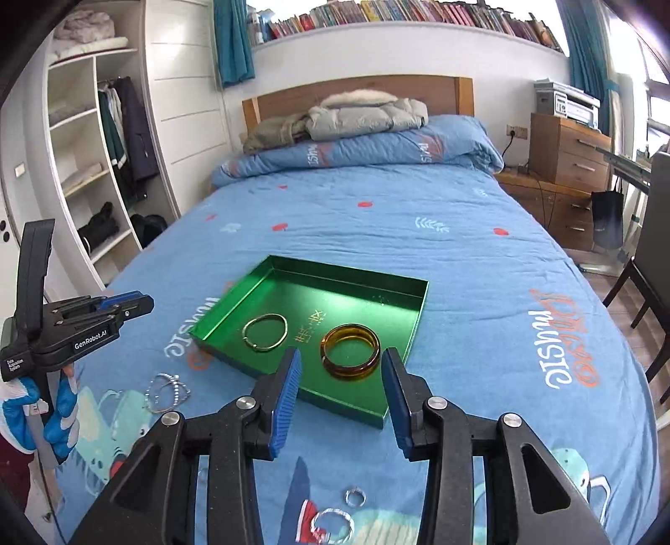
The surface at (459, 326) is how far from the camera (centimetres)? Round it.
about 33cm
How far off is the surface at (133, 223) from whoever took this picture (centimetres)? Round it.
about 114cm
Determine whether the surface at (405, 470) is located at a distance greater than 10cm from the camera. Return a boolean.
true
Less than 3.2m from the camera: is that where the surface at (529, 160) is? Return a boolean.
true
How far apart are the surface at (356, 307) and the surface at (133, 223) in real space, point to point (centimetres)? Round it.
about 153cm
